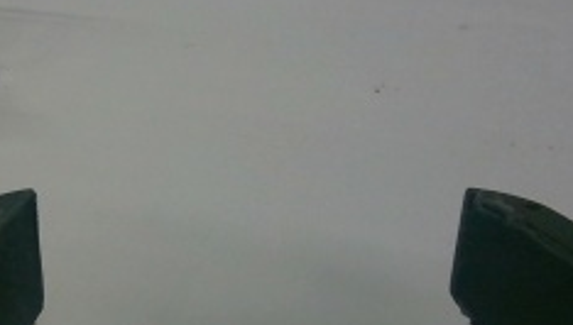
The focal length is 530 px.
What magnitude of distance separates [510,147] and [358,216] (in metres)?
0.06

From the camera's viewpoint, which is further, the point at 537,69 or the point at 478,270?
the point at 537,69

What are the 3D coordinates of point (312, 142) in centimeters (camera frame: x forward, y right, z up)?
(20.5, 0.9, 0.7)

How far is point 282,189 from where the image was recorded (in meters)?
0.19

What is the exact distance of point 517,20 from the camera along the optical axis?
0.25 m

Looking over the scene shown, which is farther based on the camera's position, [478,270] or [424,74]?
[424,74]

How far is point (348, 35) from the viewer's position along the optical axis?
0.25 meters

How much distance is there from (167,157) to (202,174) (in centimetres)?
1.6

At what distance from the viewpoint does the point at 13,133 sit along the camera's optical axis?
0.21 meters

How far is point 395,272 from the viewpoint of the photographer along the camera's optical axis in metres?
0.17

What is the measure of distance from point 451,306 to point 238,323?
2.46 inches

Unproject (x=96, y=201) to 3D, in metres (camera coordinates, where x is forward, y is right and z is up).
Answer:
(0.188, -0.070, -0.014)

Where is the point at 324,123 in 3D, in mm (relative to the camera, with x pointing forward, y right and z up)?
(212, 14, 15)

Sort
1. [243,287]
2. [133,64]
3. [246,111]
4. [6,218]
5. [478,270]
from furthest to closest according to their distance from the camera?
[133,64], [246,111], [243,287], [478,270], [6,218]

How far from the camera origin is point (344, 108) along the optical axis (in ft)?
0.71

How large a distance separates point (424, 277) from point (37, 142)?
0.15 meters

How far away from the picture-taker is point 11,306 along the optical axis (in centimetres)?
7.6

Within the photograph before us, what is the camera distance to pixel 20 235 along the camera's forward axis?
8.0cm

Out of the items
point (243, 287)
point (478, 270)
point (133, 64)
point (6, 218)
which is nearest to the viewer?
point (6, 218)

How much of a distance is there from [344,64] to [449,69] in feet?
0.14

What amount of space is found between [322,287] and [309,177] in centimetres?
4.4

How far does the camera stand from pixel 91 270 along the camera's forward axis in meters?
0.17

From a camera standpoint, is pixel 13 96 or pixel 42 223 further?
pixel 13 96
